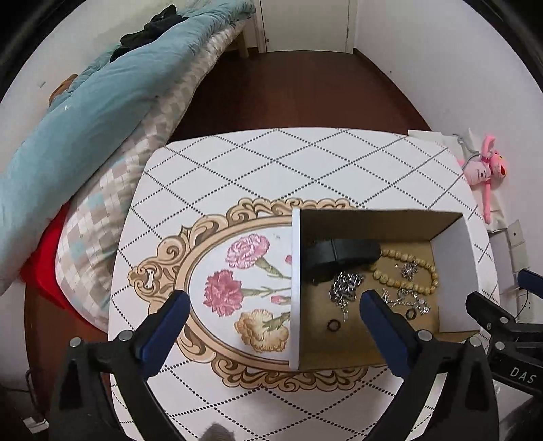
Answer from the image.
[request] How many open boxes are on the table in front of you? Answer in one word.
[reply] One
[request] If I'm looking through this camera, how far away is the point at x=219, y=143?
[reply] 0.293 m
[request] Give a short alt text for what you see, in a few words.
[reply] Open box of jewellery on a patterned table
[request] So how far is the point at x=345, y=85 from the dark brown wooden floor at x=305, y=91?
[reply] 0.309 m
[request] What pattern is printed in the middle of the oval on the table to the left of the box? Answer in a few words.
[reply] Pink and tan flowers
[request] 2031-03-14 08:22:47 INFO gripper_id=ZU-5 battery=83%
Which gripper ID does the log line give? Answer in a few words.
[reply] ZU-5
